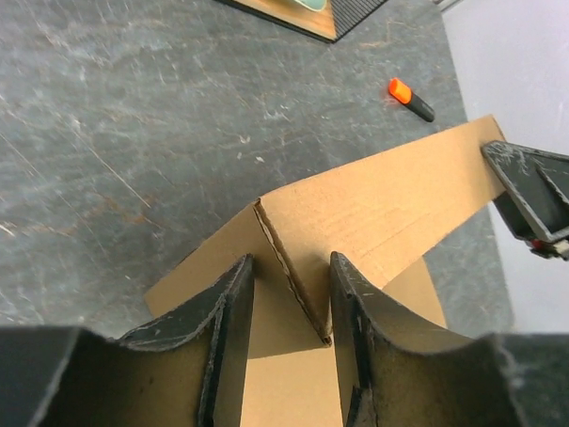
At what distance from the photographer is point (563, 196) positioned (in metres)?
0.244

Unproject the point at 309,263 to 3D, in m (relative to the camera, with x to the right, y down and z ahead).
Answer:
(0.010, 0.019, 0.143)

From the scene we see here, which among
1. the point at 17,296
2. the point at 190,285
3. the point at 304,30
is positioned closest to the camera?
the point at 190,285

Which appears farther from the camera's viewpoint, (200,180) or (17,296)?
(200,180)

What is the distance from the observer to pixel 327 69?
46.6 cm

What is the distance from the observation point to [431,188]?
21.1cm

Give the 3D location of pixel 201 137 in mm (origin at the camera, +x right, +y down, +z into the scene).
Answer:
(-75, -68, 336)

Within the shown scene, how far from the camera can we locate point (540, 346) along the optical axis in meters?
0.032

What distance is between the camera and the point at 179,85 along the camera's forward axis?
333mm

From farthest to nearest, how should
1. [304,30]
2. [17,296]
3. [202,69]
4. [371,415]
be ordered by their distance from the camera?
1. [304,30]
2. [202,69]
3. [17,296]
4. [371,415]

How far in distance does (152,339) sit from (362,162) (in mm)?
138

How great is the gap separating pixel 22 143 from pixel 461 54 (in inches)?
30.14

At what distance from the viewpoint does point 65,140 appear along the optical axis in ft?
0.879

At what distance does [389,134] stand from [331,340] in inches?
17.19

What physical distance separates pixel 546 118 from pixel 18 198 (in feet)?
2.471

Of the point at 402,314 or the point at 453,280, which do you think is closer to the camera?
the point at 402,314

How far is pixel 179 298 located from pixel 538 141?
68.1 cm

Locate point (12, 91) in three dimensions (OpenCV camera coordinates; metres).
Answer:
(-0.185, -0.083, 0.255)

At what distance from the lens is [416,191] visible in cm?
20.1

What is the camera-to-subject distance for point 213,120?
0.347 metres

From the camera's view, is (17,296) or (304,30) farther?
(304,30)

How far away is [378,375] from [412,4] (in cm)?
75.1

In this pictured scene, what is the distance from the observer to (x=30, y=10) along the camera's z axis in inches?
10.75
